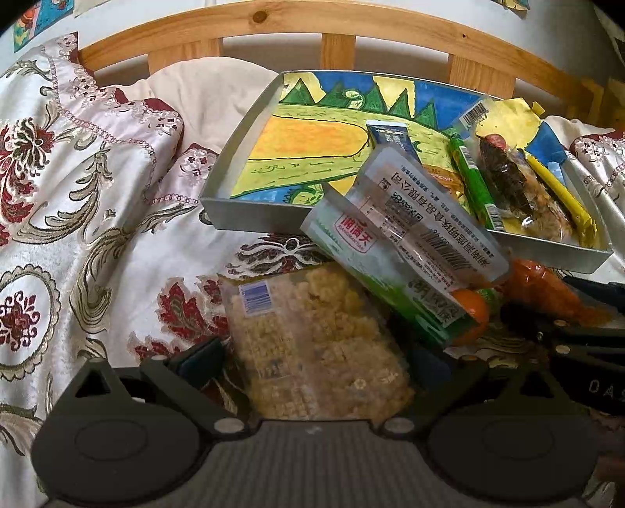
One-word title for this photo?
Snacks
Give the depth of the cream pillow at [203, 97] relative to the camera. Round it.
~29 centimetres.
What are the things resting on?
A bed with a floral cover
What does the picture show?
A black gripper is in front of packaged snacks, some lying on a floral bedspread and others in a grey box with a colourful cartoon picture inside.
